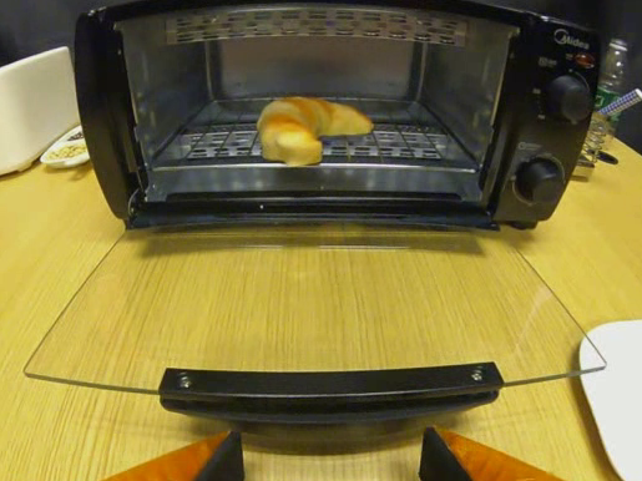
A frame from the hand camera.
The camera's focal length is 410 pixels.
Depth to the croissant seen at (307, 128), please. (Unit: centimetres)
25 cm

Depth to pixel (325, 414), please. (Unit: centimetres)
14 cm

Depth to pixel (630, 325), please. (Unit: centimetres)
20 cm

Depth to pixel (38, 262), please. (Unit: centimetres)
26 cm

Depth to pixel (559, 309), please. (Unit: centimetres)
22 cm

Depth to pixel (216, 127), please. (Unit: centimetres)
36 cm

